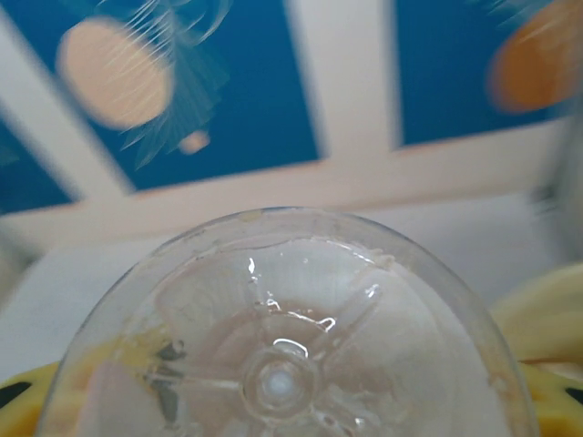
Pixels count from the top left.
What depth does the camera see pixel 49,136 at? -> 657 millimeters.
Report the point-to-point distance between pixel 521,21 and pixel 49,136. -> 785 millimeters.
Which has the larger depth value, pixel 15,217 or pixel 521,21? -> Pixel 15,217.
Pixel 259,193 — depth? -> 723 millimeters.
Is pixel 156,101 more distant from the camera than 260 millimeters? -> Yes.
